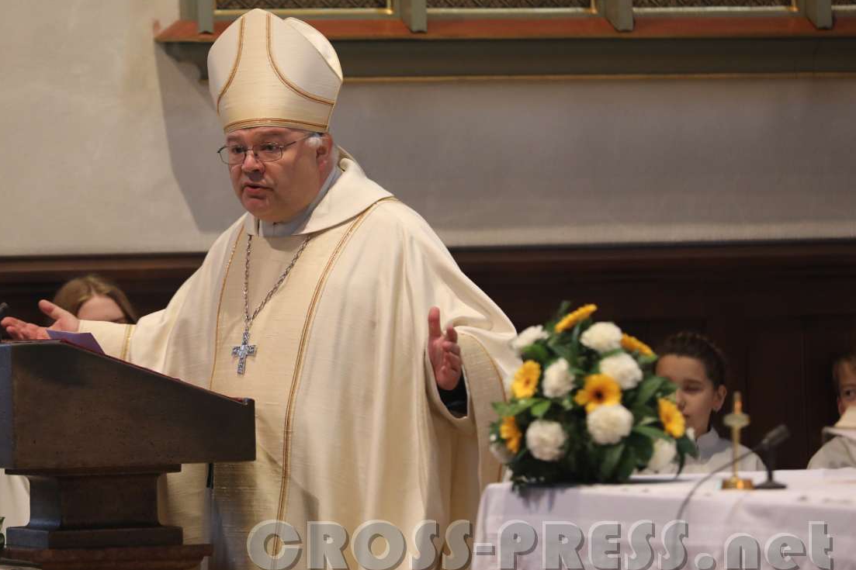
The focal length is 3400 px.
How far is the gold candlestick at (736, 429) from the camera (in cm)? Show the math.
Edge pixels: (737, 391), (737, 489)
Physical span ≈ 20.9 cm
Span in the image = 489 - 391 = 98 px
Depth = focal length * physical span / span in the image = 3400 * 20.9 / 98 = 725.1 cm
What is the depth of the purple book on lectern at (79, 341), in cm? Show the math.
Edge pixels: (47, 332), (103, 349)
Physical span ≈ 15.7 cm
Span in the image = sqrt((103 - 47)^2 + (349 - 332)^2) = 59 px
Depth = focal length * physical span / span in the image = 3400 * 15.7 / 59 = 904.7 cm
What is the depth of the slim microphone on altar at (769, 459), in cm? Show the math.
Edge pixels: (776, 426), (771, 489)
Physical span ≈ 13.0 cm
Span in the image = sqrt((776 - 771)^2 + (489 - 426)^2) = 63 px
Depth = focal length * physical span / span in the image = 3400 * 13.0 / 63 = 701.6 cm
